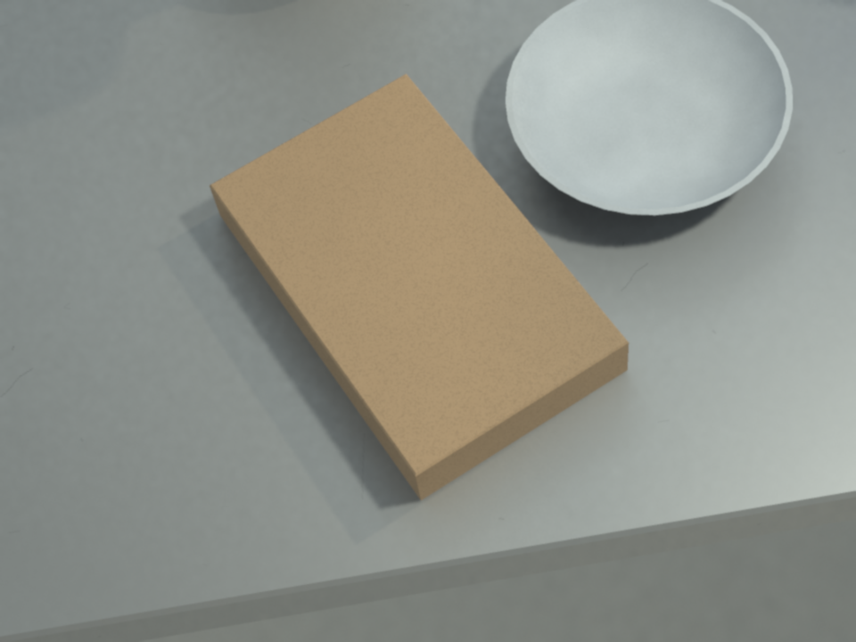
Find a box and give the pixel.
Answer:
(419, 283)

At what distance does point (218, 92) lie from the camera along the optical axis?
799mm

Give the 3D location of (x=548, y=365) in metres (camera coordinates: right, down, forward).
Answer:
(0.051, 0.019, 0.680)

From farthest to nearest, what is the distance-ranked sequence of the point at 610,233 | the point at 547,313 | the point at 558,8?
the point at 558,8, the point at 610,233, the point at 547,313

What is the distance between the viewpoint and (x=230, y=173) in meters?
0.74

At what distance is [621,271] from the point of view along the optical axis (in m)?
0.73

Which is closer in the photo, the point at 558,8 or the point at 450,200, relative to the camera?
the point at 450,200

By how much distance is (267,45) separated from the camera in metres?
0.81

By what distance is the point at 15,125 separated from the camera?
2.624ft

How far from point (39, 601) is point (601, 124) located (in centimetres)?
33.4

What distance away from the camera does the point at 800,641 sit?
56.17 inches

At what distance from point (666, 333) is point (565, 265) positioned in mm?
57

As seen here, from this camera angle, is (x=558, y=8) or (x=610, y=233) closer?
(x=610, y=233)

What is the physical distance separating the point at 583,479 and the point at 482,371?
0.06 metres

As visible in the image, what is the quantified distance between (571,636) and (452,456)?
82.0 cm

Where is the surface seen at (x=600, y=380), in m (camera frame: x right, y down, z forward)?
(0.074, 0.025, 0.696)

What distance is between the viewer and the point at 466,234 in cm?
71.5

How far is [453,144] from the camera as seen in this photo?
0.74m
